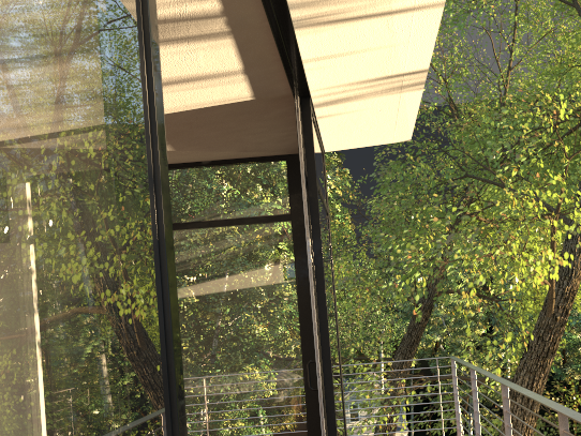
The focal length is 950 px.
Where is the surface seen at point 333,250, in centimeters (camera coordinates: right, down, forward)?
(86, 63, 1858)

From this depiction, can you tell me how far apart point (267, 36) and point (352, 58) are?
31.6 inches

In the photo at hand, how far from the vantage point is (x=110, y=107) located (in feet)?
3.01

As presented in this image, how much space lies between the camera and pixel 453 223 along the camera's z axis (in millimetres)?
12383

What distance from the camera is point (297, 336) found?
280 inches

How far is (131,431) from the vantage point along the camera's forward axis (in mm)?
876

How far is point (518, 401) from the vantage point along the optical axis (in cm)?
971

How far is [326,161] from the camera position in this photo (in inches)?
1062

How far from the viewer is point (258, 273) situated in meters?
7.17

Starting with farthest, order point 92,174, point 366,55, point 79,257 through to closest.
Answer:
point 366,55 → point 92,174 → point 79,257

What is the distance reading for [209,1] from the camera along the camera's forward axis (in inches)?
145

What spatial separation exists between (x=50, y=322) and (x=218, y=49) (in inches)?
146

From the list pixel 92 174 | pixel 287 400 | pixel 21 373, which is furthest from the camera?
pixel 287 400

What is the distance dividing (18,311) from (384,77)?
5.03 metres

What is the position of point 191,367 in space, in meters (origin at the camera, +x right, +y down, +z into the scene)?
(-0.74, 1.13, 7.14)

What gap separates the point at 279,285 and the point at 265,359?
0.56 m

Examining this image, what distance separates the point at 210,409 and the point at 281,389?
550 millimetres

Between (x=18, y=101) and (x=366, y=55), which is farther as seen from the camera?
(x=366, y=55)

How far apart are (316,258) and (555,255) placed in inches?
166

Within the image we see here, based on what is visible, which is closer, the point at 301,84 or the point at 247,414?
the point at 301,84

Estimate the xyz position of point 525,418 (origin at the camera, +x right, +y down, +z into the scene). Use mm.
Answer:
(2445, 2085, 9610)

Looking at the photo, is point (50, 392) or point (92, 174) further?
point (92, 174)

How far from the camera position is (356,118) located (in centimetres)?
646
